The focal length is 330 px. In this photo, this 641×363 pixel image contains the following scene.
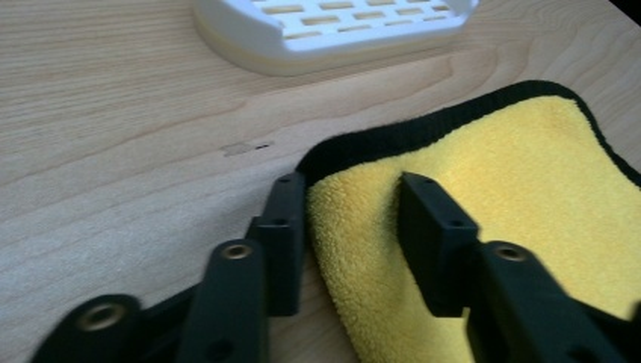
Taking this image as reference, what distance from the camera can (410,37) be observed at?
17.2 cm

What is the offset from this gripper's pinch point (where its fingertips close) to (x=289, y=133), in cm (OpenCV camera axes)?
(-2.2, -2.5, 1.7)

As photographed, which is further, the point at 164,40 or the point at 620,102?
the point at 620,102

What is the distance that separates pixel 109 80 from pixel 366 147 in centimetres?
9.4

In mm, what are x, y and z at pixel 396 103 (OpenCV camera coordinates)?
(38, -38, 160)

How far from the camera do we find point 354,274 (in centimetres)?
8.6

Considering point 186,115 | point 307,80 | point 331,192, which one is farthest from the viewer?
point 307,80

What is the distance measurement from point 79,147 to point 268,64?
7.5 centimetres

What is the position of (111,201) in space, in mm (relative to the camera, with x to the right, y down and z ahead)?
(-62, 6, 96)

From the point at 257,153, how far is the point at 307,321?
60 millimetres

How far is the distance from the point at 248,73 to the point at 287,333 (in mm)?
103

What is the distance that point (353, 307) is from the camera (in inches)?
3.26

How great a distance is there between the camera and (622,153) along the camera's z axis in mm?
206

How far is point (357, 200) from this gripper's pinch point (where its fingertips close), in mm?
19

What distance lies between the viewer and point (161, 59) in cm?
12.8

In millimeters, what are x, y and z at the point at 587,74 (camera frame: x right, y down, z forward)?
(206, -82, 249)

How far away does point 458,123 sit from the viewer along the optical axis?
14.1 cm

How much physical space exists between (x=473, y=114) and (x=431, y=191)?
0.082 meters

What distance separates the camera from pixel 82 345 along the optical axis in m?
0.048

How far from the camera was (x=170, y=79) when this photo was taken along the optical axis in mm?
125

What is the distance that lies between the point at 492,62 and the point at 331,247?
18.9cm

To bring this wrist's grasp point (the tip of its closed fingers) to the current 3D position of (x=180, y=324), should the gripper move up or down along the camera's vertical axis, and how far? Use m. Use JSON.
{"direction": "down", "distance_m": 0.020}

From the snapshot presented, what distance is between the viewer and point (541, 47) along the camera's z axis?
248 mm

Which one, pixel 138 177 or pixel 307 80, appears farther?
pixel 307 80

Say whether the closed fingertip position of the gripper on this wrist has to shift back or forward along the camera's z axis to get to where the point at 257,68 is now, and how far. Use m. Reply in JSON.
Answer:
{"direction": "forward", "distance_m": 0.026}

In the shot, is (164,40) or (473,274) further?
(164,40)

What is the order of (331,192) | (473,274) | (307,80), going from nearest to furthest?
(473,274)
(331,192)
(307,80)
